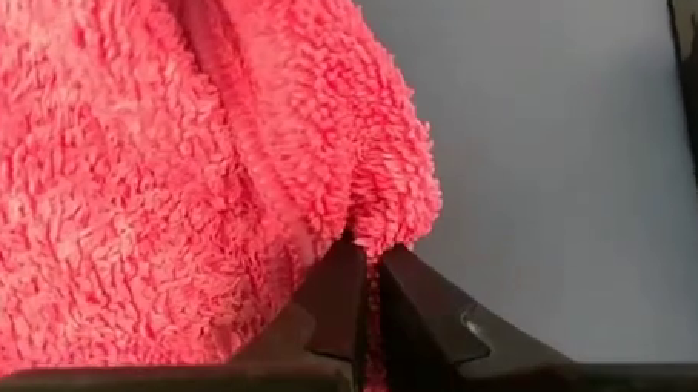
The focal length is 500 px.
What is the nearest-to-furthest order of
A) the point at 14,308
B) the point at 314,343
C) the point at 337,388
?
the point at 337,388, the point at 314,343, the point at 14,308

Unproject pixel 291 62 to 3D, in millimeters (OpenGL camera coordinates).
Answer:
(-12, 27, -100)

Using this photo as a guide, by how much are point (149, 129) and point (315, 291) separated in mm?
52

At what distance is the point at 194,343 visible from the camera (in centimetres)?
10.5

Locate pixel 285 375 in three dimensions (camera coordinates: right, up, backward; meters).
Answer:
(-0.005, -0.013, -0.035)

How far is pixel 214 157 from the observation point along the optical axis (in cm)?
10.5

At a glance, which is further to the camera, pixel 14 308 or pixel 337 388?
pixel 14 308

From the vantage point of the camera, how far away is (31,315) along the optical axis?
97 mm

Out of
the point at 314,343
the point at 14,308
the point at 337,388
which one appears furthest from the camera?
the point at 14,308

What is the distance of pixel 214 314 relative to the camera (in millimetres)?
106

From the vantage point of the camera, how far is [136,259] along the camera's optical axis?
0.10 meters

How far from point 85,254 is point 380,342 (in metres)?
0.06

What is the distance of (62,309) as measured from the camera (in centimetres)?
9.8

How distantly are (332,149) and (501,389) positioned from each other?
6.4 centimetres

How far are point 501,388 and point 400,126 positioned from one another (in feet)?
0.21

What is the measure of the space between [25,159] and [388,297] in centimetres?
7.8

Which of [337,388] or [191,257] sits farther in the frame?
[191,257]

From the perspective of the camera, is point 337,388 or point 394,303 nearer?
point 337,388

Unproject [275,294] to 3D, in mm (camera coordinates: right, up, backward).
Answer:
(-16, -21, -106)

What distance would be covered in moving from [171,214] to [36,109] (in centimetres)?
3.5

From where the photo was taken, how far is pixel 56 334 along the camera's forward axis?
9.8 cm

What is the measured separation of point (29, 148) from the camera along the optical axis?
9.8cm

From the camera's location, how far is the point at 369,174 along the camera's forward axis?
0.340 feet
